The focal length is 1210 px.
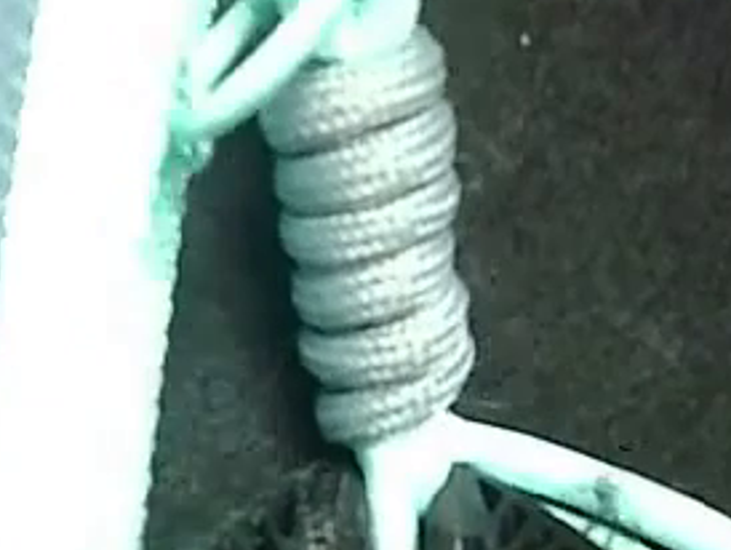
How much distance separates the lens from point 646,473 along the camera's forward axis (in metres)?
0.132

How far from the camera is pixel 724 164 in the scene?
13.6 centimetres

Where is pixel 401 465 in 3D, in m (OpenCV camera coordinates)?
(0.004, 0.019, 0.119)

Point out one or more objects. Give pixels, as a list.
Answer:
- pull cord [369, 260]

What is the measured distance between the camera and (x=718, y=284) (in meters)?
0.135

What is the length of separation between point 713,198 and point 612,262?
0.014 meters

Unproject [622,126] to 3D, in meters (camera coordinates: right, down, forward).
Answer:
(0.029, -0.016, 0.133)

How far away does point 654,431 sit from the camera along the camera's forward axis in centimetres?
13.3

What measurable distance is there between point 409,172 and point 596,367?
3.4 centimetres

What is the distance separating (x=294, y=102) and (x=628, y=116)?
4.1cm

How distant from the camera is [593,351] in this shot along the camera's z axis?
13.2 cm

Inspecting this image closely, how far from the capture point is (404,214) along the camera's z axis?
4.53 inches

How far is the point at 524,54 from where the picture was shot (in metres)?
0.131

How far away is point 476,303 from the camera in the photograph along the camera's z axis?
0.425 feet
